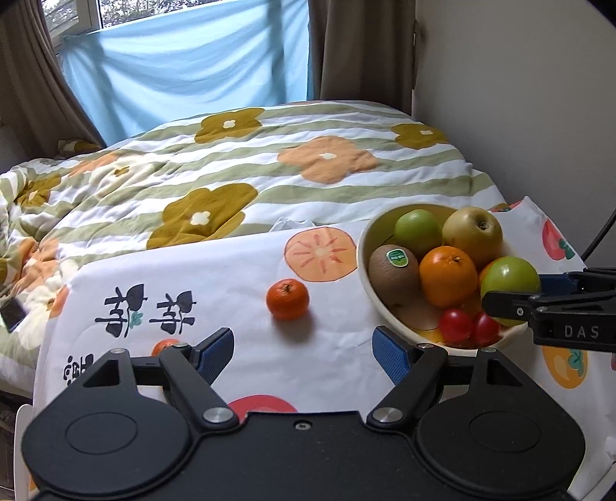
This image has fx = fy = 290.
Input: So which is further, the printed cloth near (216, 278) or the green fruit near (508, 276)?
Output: The printed cloth.
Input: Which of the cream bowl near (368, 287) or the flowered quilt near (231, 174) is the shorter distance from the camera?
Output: The cream bowl.
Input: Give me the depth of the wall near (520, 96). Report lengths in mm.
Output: 600 millimetres.
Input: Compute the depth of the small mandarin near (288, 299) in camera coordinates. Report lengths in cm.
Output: 25.1 centimetres.
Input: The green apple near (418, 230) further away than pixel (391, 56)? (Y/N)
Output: N.
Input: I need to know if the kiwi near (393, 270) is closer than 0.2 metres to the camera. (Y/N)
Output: N.
